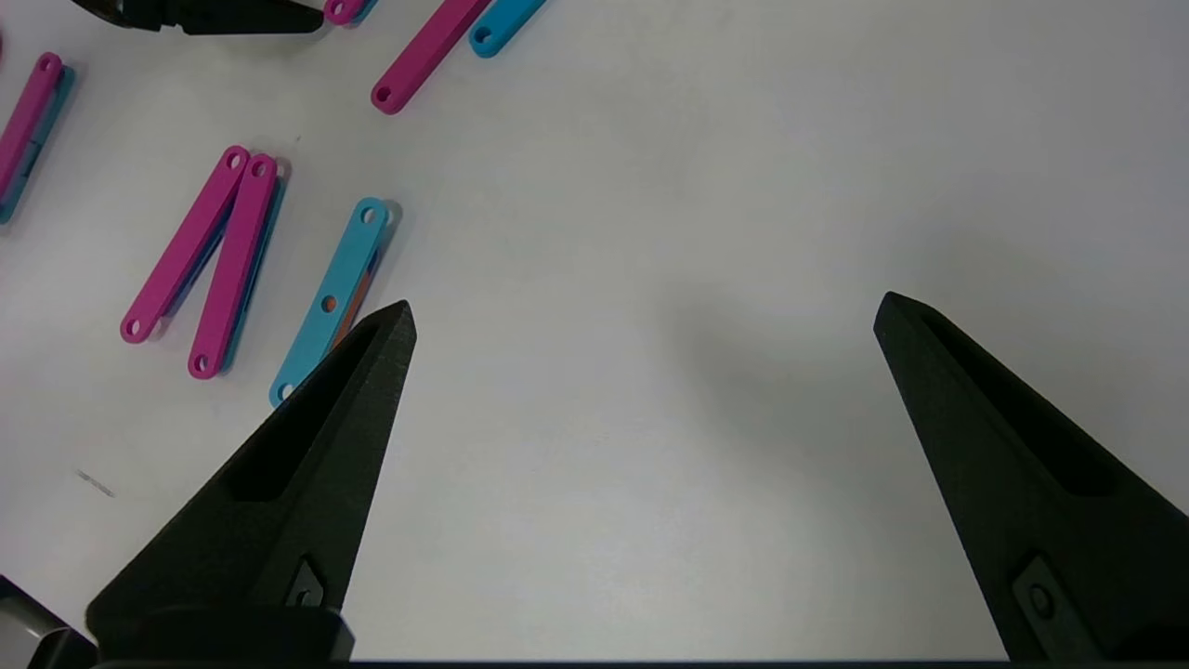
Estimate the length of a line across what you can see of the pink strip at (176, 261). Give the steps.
Actual span: about 12.8 cm
Edges: (128, 342), (245, 150)
Span in pixels = sqrt((245 - 128)^2 + (342 - 150)^2) = 225 px
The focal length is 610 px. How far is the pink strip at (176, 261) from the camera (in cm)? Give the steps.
Depth = focal length * actual span / span in pixels = 610 * 12.8 / 225 = 34.7 cm
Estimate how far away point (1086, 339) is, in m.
0.23
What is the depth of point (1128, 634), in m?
0.07
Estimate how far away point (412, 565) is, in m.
0.28
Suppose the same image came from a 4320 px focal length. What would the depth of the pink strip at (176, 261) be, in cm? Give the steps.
Depth = focal length * actual span / span in pixels = 4320 * 12.8 / 225 = 245.8 cm
